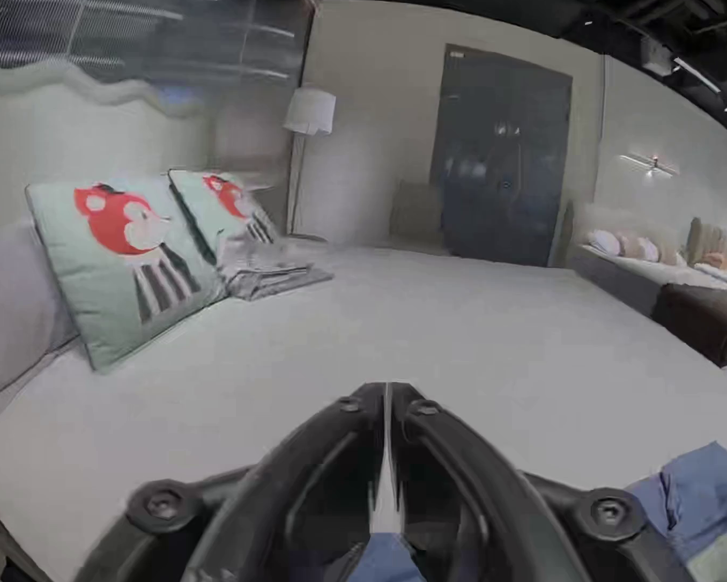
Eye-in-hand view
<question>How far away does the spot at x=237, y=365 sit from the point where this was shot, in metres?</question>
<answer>0.50</answer>
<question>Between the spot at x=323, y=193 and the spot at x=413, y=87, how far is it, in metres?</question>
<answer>1.37</answer>
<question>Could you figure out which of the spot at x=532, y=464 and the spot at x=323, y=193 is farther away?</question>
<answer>spot at x=323, y=193</answer>
